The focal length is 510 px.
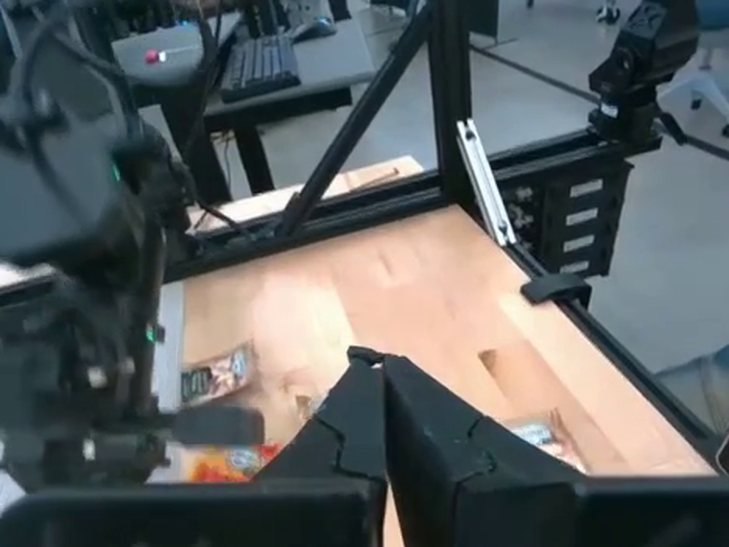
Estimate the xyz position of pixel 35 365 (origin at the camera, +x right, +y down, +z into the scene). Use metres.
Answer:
(-0.134, 0.037, 0.194)

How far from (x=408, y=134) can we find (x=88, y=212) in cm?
263.0

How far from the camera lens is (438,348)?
1.474ft

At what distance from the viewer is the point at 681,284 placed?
1610 mm

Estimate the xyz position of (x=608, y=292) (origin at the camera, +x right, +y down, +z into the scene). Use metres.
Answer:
(0.758, 0.059, 1.629)

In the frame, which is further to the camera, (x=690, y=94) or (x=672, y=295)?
(x=690, y=94)

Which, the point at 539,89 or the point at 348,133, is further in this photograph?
the point at 539,89

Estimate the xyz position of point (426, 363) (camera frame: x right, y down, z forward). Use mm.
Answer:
(52, 77, 436)

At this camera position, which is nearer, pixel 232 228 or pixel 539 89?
pixel 232 228

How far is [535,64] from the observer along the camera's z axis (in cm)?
340.4

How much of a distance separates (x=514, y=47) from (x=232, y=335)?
392.3cm

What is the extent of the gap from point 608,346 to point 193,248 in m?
0.457

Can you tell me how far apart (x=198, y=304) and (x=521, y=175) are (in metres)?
0.423

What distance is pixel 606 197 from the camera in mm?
687

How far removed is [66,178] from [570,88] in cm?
325.3

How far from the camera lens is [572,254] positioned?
72.7 centimetres

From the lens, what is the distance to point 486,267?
1.752ft

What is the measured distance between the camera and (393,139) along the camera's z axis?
2.679 metres

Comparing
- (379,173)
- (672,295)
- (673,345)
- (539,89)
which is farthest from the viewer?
(539,89)

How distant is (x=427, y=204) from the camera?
637 millimetres

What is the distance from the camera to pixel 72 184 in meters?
0.201

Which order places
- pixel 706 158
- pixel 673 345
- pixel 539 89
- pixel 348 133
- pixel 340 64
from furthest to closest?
1. pixel 539 89
2. pixel 706 158
3. pixel 673 345
4. pixel 340 64
5. pixel 348 133

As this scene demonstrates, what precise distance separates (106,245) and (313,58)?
99.0cm
